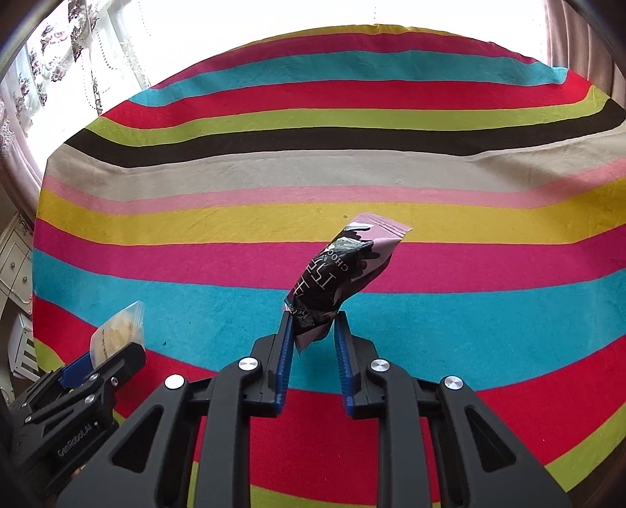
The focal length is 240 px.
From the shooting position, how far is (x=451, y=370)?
0.371 feet

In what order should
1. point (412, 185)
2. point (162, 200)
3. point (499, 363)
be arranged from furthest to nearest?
point (162, 200)
point (412, 185)
point (499, 363)

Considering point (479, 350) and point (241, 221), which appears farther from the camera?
point (241, 221)

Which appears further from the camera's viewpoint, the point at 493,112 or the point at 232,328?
the point at 493,112

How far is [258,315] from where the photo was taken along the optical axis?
15.9cm

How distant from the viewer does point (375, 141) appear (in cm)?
25.0

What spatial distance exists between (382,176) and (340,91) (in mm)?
179

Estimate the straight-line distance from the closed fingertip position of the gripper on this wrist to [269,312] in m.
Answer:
0.043

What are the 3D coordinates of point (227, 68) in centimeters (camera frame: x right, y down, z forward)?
(-15.9, -34.9, 31.4)

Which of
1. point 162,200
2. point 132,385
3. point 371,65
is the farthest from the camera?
point 371,65

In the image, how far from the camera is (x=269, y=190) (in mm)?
233

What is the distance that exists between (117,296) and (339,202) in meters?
0.253

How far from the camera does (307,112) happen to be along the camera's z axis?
0.929ft

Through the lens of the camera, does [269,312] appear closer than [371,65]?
Yes

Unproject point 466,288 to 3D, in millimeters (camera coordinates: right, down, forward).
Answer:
(104, 20, 141)

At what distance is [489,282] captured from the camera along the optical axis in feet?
0.455

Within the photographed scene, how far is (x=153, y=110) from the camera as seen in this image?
1.053 ft

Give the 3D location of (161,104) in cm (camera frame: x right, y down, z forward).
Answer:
(-29.8, -30.3, 32.6)

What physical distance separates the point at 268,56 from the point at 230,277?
385mm

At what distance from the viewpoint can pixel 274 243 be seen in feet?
0.641

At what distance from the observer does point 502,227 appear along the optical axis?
163 mm

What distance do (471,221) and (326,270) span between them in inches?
5.97

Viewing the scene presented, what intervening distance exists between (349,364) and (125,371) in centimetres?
13.8

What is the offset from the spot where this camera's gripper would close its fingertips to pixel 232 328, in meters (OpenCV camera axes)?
(-0.058, 0.011, 0.027)

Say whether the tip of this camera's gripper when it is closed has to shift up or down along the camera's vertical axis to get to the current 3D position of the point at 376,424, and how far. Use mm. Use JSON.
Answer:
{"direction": "down", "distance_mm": 53}

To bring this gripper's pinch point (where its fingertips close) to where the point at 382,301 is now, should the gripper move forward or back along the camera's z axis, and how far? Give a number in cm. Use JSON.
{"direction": "forward", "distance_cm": 2.0}

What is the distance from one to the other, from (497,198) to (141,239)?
0.389 meters
